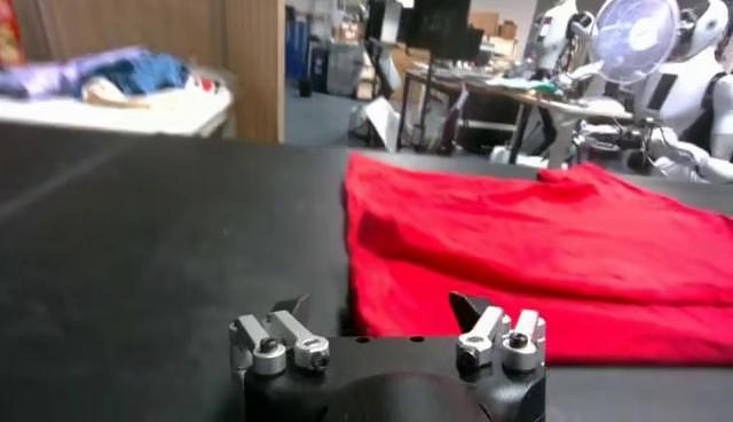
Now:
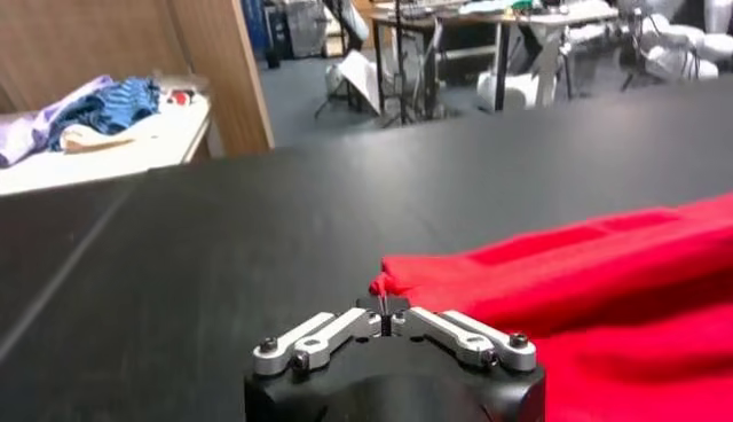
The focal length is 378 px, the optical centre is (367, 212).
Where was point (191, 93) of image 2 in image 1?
[218, 84]
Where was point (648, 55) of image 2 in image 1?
[654, 163]
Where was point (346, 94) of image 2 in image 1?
[366, 135]
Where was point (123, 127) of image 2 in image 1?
[144, 93]
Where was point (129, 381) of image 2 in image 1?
[70, 289]
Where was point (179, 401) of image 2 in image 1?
[111, 317]
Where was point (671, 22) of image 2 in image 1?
[680, 138]
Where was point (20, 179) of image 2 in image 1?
[32, 112]
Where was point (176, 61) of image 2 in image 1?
[214, 57]
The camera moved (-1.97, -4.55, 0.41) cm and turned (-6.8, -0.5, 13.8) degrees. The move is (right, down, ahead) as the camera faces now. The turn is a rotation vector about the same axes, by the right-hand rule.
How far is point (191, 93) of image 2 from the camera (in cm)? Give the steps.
Match in image 1: (218, 84)
Lens distortion: small
Corrected for the turn = (218, 84) rotated by (6.8, 0.5, -13.8) degrees = (183, 74)
Parallax in y = 74 - 93 = -19 px
Pixels from centre = 74 - 212 = -138 px
Depth = (focal length * move down - pixels from centre * move ahead) / parallax = (378 * (-4.55) - (-138) * 0.41) / (-19) = (-1719.9 - (-56.58)) / (-19) = -1663.32 / (-19) = 87.5 cm
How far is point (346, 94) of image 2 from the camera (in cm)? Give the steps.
Match in image 1: (366, 135)
Lens distortion: small
Corrected for the turn = (366, 135) rotated by (6.8, 0.5, -13.8) degrees = (345, 90)
Parallax in y = 90 - 94 = -4 px, too small to triangulate
Estimated depth ~ 359.3 cm
